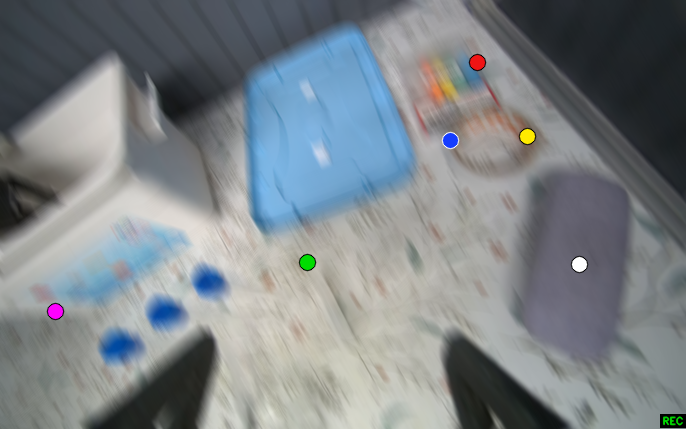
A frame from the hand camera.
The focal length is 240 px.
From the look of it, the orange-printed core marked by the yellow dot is 0.27 metres from the camera.
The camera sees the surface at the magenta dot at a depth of 0.35 metres.
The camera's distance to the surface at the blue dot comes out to 0.29 metres.
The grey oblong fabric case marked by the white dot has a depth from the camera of 0.20 metres.
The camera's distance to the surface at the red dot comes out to 0.35 metres.
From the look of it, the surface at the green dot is 0.32 metres from the camera.
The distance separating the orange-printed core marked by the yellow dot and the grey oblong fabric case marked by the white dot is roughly 0.14 metres.
